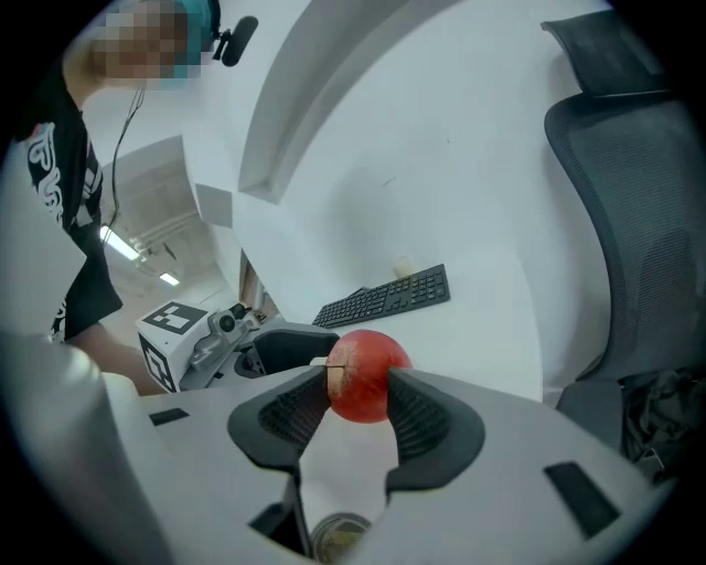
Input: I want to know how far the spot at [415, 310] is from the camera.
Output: about 13.2in
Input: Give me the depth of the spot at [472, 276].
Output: about 12.2in
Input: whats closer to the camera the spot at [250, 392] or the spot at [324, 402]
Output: the spot at [250, 392]
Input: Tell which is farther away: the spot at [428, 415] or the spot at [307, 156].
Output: the spot at [307, 156]
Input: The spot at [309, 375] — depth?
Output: about 3.7in
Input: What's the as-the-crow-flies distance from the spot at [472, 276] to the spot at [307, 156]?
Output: about 26.4in
